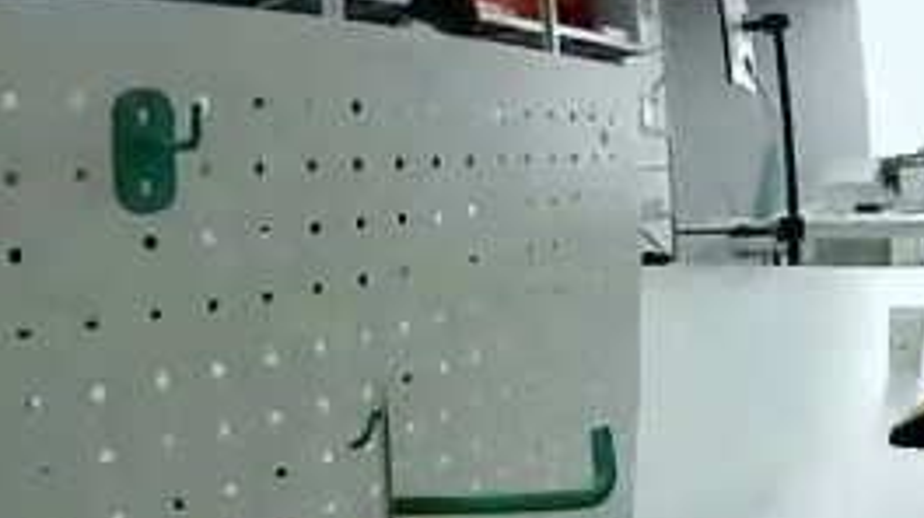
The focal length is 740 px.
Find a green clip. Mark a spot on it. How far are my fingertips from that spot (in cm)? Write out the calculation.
Where the fingertips would meet: at (350, 483), depth ≈ 12.4 cm
Green clip: at (141, 120), depth ≈ 26.0 cm
Forward = object depth - fingertip depth = 26.0 - 12.4 = 13.6 cm
Right of the fingertips ≈ -7.9 cm
Down from the fingertips ≈ -7.8 cm
Total distance = √(forward² + right² + down²) = √(13.6² + (-7.9)² + (-7.8)²) = 17.6 cm
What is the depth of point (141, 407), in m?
0.26
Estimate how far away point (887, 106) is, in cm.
435.8
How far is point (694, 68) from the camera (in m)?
4.93
